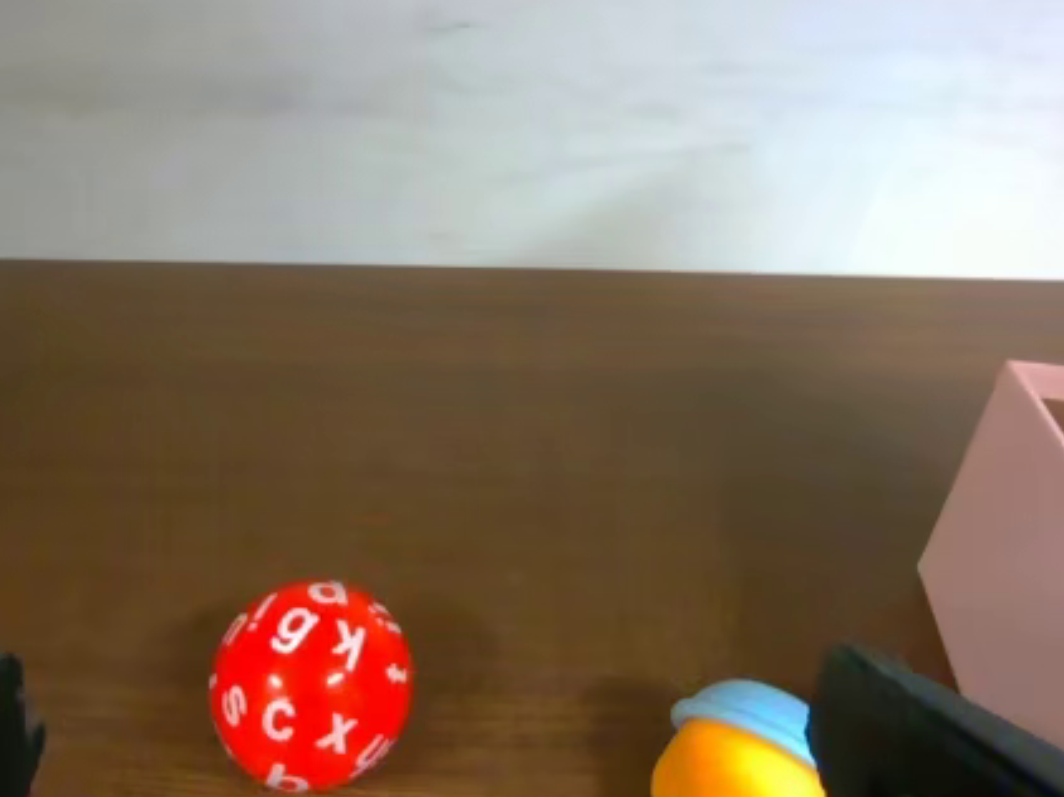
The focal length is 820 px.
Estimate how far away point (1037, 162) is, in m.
0.556
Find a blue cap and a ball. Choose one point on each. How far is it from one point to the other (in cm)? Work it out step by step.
Blue cap: at (740, 702), depth ≈ 23.6 cm
Ball: at (313, 662), depth ≈ 23.9 cm
Offset in the image plane ≈ 12.4 cm
Depth offset = 23.9 - 23.6 = 0.3 cm
Total distance = √(offset in the image plane² + depth offset²) = √(12.4² + 0.3²) = 12.4 cm
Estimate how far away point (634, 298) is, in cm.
57.4
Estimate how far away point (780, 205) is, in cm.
58.6
